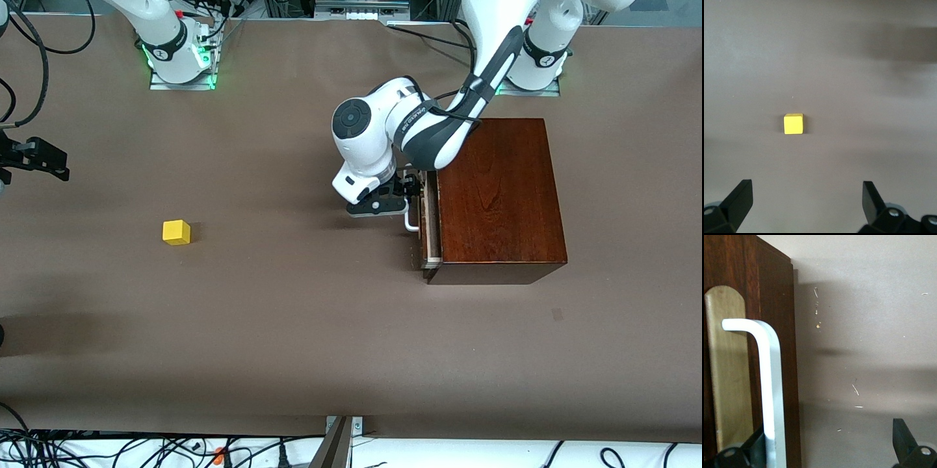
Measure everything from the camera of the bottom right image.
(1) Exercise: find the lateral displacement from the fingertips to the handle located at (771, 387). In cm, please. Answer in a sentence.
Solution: Taken left-right from the claw, the handle located at (771, 387) is located 3.7 centimeters to the left.
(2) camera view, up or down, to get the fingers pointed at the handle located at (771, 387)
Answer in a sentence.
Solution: For the jaws to point directly at the handle located at (771, 387), the camera frame direction is up.
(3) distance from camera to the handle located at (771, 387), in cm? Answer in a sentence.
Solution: The photo places the handle located at (771, 387) at a depth of 12.1 centimeters.
